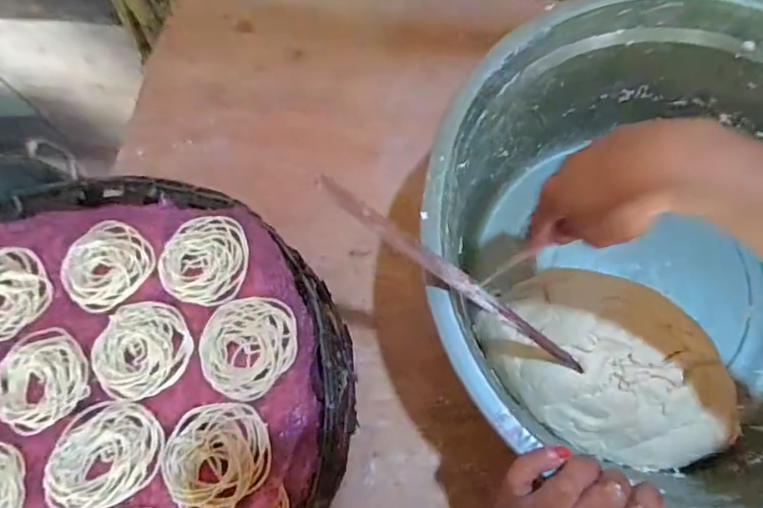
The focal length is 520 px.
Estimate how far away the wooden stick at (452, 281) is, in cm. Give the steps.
Opposite edges: (323, 187), (582, 372)
Physical span ≈ 21.4 cm
Span in pixels = √((582 − 323)² + (372 − 187)²) = 318 px
Depth = focal length × physical span ÷ span in pixels = 520 × 21.4 ÷ 318 = 35.0 cm
